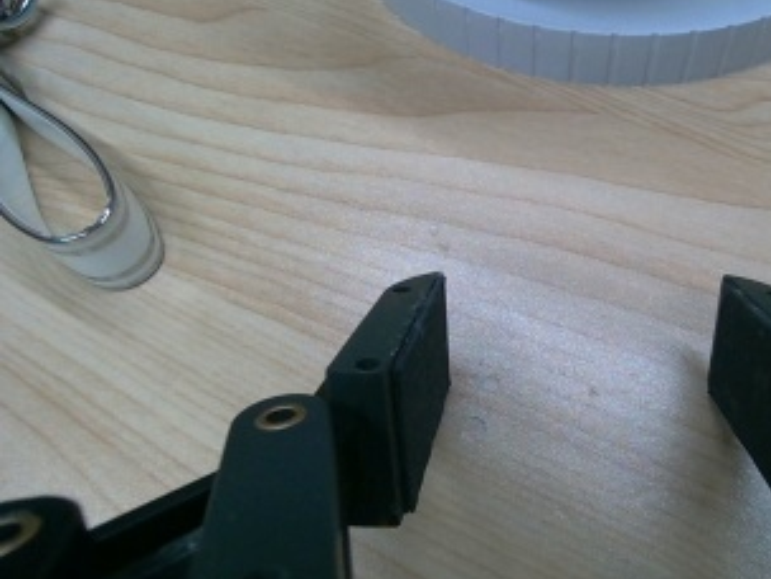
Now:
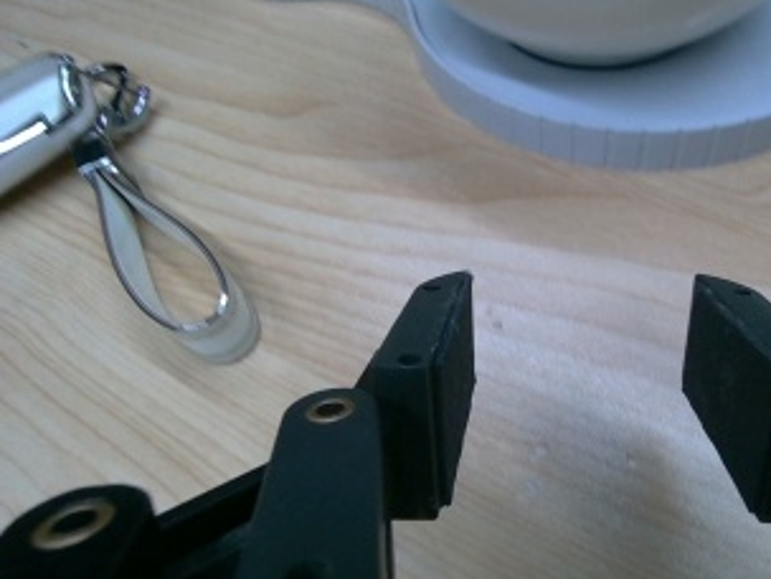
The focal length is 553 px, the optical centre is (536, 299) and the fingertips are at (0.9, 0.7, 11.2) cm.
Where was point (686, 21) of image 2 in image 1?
out of view
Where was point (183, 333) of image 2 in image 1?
[57, 246]
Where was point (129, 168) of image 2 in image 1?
[13, 72]
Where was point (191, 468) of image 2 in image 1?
[71, 409]
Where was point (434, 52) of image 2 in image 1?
out of view
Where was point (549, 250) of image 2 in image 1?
[505, 167]
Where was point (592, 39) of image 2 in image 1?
out of view
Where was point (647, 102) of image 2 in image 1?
[619, 5]
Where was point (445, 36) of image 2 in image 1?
out of view
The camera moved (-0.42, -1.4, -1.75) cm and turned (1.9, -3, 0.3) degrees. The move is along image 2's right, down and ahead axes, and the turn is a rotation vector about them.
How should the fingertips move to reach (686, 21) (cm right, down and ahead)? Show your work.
Same point in image 1: out of view, so can't triangulate
Estimated depth ≈ 13.8 cm
Right of the camera = (x − centre x) × depth ÷ focal length = (686 − 536) × 13.8 ÷ 553 = 3.7 cm
Down from the camera = (y − centre y) × depth ÷ focal length = (21 − 299) × 13.8 ÷ 553 = -6.9 cm
Offset = (right, down, depth) − fingertips = (3.7, -6.9, 13.8) − (0.9, 0.7, 11.2) = (2.8, -7.6, 2.6) cm
Between the fingers? no
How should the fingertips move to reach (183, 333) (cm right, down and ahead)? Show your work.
Same point in image 1: (57, 246)
Lens distortion: small
Corrected for the turn = (57, 246) rotated by (-1.9, 3, -0.3) degrees = (106, 269)
Shift in x = 106 − 183 = -77 px
Pixels from centre = 106 − 536 = -430 px
Depth = (focal length × move right − pixels from centre × move ahead) ÷ shift = (553 × (-0.42) − (-430) × (-1.75)) ÷ (-77) = (-232.26 − 752.5) ÷ (-77) = -984.76 ÷ (-77) = 12.8 cm
Right of the camera = (x − centre x) × depth ÷ focal length = (183 − 536) × 12.8 ÷ 553 = -8.2 cm
Down from the camera = (y − centre y) × depth ÷ focal length = (333 − 299) × 12.8 ÷ 553 = 0.8 cm
Offset = (right, down, depth) − fingertips = (-8.2, 0.8, 12.8) − (0.9, 0.7, 11.2) = (-9.1, 0.1, 1.6) cm
Between the fingers? no
